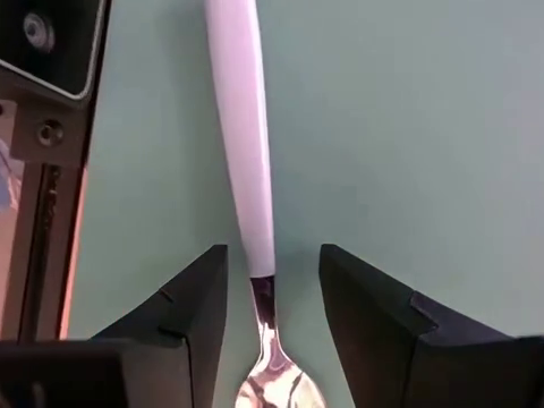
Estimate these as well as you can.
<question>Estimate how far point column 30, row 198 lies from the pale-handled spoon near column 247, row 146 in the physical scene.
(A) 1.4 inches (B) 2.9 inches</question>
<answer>B</answer>
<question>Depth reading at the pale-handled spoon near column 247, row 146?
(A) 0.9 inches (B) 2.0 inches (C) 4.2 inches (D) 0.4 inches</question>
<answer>C</answer>
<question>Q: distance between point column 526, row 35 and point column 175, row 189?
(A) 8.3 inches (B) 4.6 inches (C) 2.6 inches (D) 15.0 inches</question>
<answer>B</answer>
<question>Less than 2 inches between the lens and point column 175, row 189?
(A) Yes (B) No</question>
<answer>B</answer>
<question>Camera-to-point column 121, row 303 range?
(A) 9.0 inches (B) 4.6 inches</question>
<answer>B</answer>
